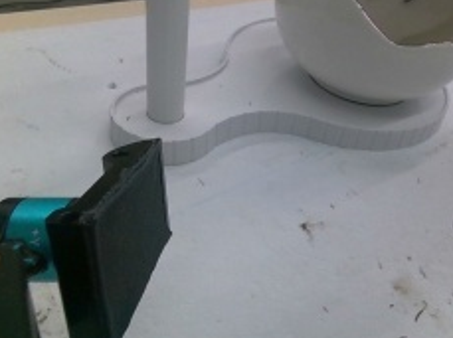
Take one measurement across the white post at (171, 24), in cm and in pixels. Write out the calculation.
Actual span ≈ 1.8 cm
Opposite edges: (147, 24), (186, 24)
Span in pixels = 186 - 147 = 39 px
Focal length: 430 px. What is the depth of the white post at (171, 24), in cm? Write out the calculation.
Depth = focal length * actual span / span in pixels = 430 * 1.8 / 39 = 19.8 cm
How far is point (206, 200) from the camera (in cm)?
20.9
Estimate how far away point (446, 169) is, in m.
0.269
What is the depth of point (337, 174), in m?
0.244
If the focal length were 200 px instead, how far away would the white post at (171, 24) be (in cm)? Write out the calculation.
Depth = focal length * actual span / span in pixels = 200 * 1.8 / 39 = 9.2 cm
